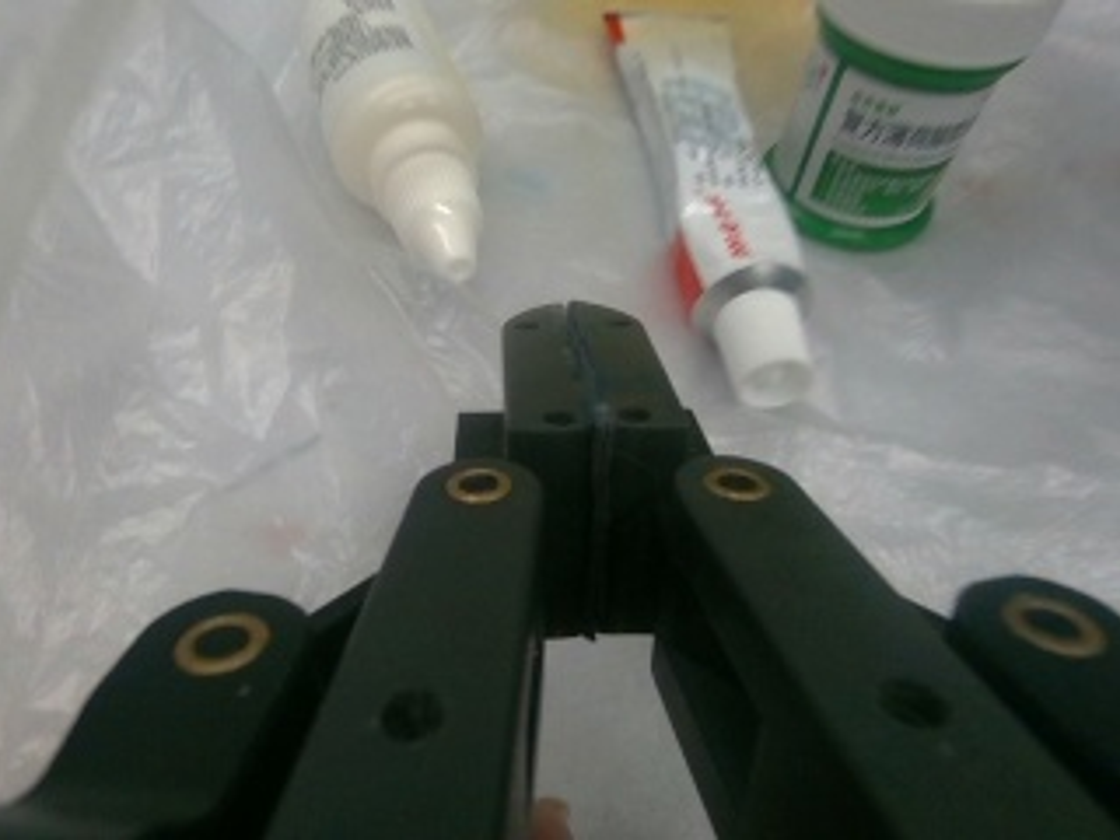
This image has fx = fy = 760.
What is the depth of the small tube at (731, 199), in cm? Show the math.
True size ~ 2.2 cm
Edge pixels: (669, 217), (774, 188)
Apparent size = sqrt((774 - 669)**2 + (217 - 188)**2) = 109 px
Depth = focal length * true size / apparent size = 760 * 2.2 / 109 = 15.3 cm
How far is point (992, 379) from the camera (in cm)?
14.3
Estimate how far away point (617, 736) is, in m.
0.11
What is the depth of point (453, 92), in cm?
13.9
